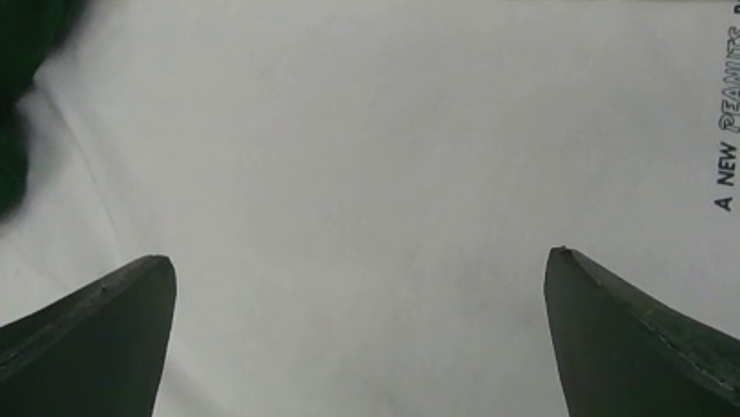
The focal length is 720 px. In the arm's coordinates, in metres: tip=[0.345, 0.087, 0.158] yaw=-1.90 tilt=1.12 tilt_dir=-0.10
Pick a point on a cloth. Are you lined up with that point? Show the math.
Cloth: pixel (349, 85)
Spot straight below the gripper: (517, 288)
Error right in the picture ~ -0.065 m
Error up in the picture ~ 0.086 m
Picture right, in the arm's axes = (cos(yaw), sin(yaw)) = (cos(-1.90), sin(-1.90)) = (-0.323, -0.946)
Picture up, in the arm's axes = (-sin(yaw), cos(yaw)) = (0.946, -0.323)
Move = error right * picture right + error up * picture up = -0.065 * (-0.323, -0.946) + 0.086 * (0.946, -0.323) = (0.102, 0.034) m
New position = tip + move = (0.345, 0.087) + (0.102, 0.034) = (0.447, 0.121) m
Length of the move = sqrt(0.102**2 + 0.034**2) = 0.108 m
Lined up (within 0.02 m)? 0.108 >= 0.02, so no
